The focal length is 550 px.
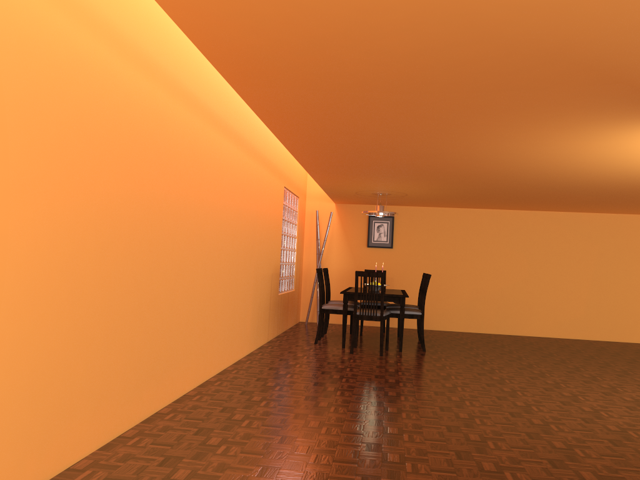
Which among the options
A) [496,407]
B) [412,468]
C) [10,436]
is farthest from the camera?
[496,407]

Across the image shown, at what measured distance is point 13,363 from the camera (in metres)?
1.86

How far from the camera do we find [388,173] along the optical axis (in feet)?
16.7

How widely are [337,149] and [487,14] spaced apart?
2353 millimetres

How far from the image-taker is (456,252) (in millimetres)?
7716

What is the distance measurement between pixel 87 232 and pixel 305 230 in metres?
5.76

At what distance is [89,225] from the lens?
2.29 meters

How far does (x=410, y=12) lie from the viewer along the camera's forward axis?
1.84 metres

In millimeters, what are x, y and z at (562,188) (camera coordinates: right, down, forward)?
(2402, -510, 5483)

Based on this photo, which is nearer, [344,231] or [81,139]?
[81,139]

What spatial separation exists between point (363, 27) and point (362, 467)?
1778 mm

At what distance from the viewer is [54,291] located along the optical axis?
2072mm

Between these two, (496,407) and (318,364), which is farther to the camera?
(318,364)

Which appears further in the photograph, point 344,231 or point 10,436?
point 344,231

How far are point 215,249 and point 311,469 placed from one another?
6.55 feet

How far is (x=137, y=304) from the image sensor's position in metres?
2.76

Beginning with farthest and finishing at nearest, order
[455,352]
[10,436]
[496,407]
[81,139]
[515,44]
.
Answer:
1. [455,352]
2. [496,407]
3. [81,139]
4. [515,44]
5. [10,436]

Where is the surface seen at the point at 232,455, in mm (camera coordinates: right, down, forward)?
(-387, 949, 2444)

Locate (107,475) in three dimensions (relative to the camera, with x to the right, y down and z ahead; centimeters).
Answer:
(-83, 92, 216)

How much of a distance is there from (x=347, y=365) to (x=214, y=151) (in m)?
2.14

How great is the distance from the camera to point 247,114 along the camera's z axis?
464 centimetres

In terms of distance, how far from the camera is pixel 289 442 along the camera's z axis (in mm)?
2657

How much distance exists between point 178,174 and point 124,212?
68cm
